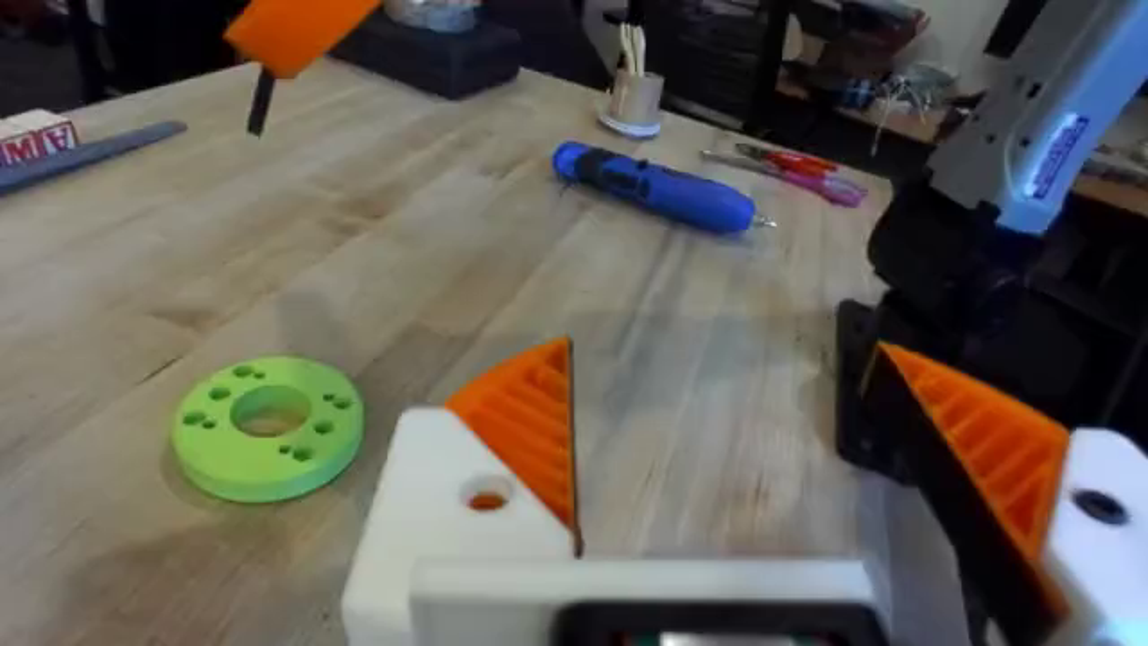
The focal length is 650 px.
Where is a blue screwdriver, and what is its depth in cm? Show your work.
Location: (687, 198)
Edge pixels: (554, 154), (755, 221)
Apparent span = √((755 − 554)² + (221 − 154)²) = 212 px
Actual span ≈ 20.8 cm
Distance = focal length × actual span / apparent span = 650 × 20.8 / 212 = 63.8 cm
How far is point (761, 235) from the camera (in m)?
0.661
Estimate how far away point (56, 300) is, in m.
0.394
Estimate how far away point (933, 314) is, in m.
0.407
